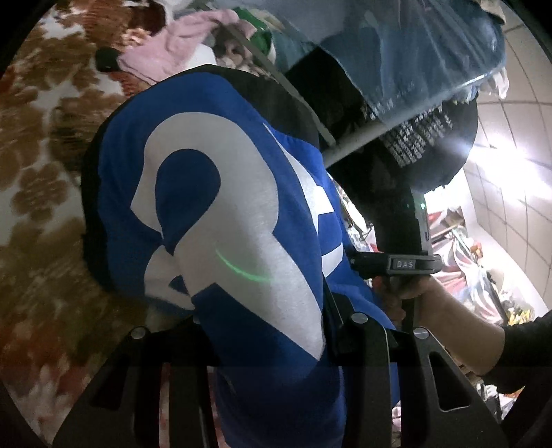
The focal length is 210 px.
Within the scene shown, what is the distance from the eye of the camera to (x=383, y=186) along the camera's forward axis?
625mm

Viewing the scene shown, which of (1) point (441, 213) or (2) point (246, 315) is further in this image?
(1) point (441, 213)

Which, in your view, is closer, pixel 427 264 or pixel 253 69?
pixel 427 264

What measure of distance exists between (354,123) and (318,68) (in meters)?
0.222

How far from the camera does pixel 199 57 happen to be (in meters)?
0.419

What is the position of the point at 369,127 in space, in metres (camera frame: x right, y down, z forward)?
(0.263, -0.291, 0.528)

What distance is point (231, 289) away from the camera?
0.066 meters

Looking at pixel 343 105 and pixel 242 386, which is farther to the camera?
pixel 343 105

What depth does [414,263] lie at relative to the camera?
8.43 inches

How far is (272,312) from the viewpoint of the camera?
6.6 cm

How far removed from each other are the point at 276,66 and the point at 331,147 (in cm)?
42.7

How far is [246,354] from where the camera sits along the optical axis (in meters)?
0.066

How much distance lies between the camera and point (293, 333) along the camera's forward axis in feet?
0.224

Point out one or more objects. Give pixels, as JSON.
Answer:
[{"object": "floral blanket", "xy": [41, 165]}]

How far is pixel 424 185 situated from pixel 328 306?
0.698m

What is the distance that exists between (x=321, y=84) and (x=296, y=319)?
2.228 feet

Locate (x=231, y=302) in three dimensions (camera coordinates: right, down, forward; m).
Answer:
(-0.016, 0.025, 0.067)

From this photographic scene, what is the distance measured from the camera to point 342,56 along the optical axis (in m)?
0.370
